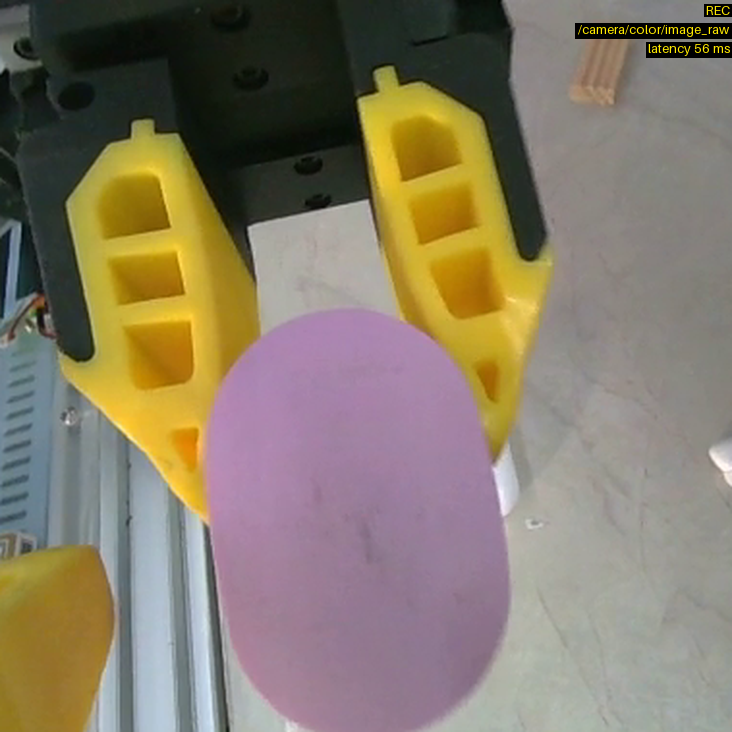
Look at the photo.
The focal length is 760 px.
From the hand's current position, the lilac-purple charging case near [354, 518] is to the left.
